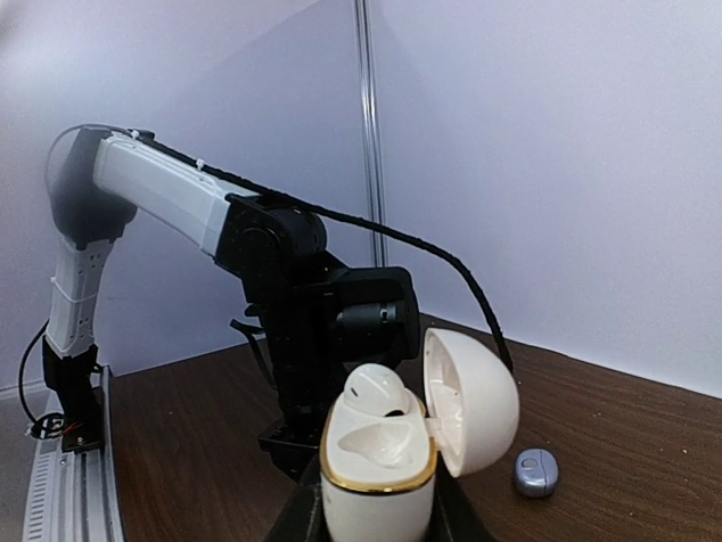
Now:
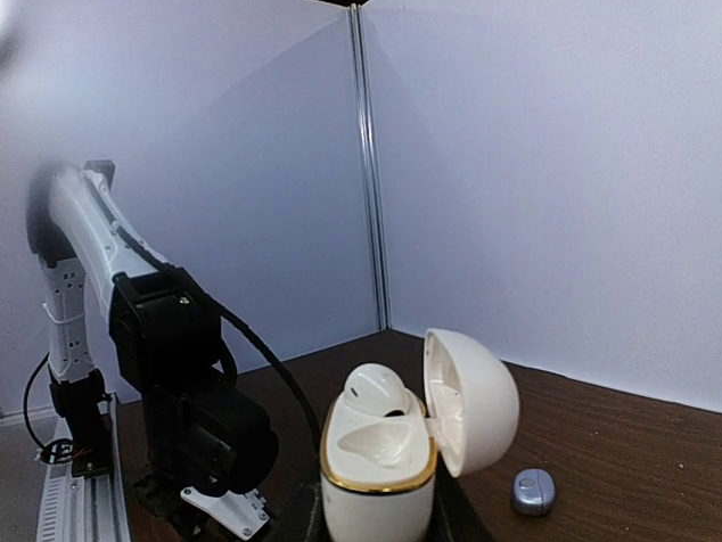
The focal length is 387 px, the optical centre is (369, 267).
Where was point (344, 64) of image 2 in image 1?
[347, 33]
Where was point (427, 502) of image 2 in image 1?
on the gripper
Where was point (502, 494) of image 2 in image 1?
[503, 474]
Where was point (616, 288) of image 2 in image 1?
[621, 267]
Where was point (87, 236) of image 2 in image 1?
moved
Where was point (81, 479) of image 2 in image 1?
[71, 455]
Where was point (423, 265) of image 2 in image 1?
[423, 238]
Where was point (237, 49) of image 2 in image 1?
[237, 15]
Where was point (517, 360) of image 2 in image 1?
[517, 337]
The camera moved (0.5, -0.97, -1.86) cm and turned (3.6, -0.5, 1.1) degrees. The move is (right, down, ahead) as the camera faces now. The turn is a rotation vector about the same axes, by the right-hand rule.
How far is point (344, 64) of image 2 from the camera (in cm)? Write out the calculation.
Same point in image 1: (347, 33)
Lens distortion: too large to triangulate
Depth ≈ 96.2 cm
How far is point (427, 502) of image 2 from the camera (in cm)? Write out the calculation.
Same point in image 1: it moves with the camera, so can't triangulate
Depth ≈ 6.4 cm
